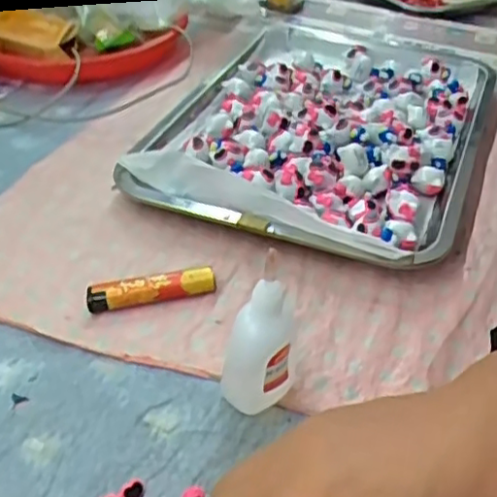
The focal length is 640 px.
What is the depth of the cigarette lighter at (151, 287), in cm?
41.8
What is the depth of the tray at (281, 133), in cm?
56.0
